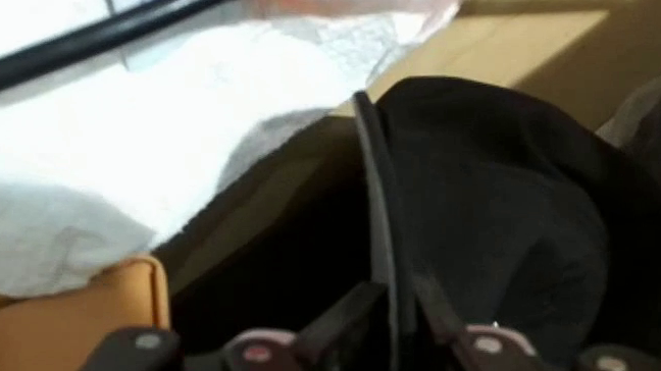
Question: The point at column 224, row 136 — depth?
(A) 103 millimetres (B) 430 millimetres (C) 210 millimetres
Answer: (C)

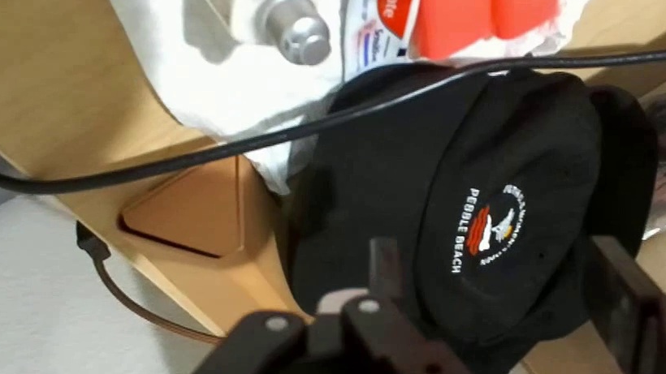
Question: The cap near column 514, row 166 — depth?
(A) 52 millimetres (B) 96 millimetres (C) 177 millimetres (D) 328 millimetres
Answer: (D)

